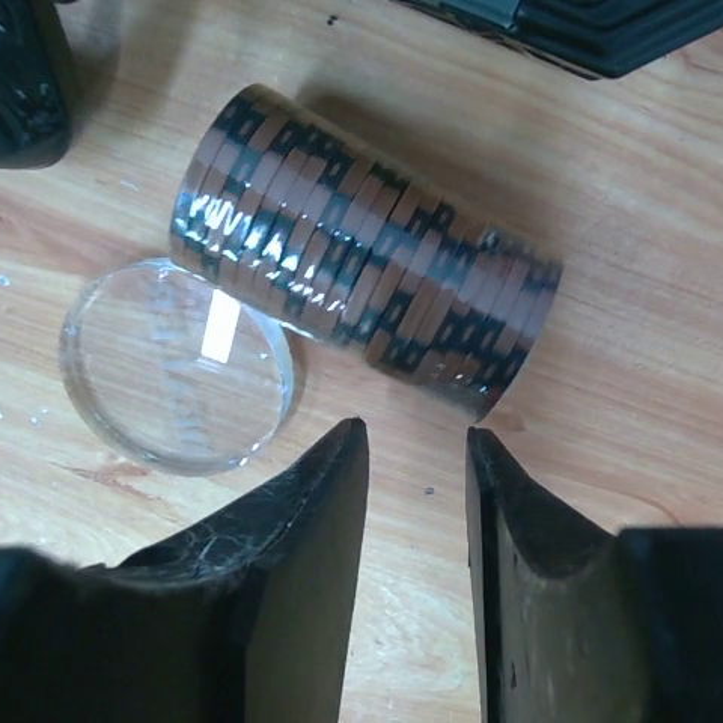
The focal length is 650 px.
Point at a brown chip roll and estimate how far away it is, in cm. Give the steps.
Location: (366, 249)
Edge pixels: (192, 158), (528, 353)
Size in pixels = sqrt((528 - 192)^2 + (353 - 158)^2) = 388 px
Actual size: about 7.1 cm
Depth = focal length * actual size / size in pixels = 650 * 7.1 / 388 = 11.9 cm
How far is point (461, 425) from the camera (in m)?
0.17
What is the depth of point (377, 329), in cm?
12.1
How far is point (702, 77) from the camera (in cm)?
13.2
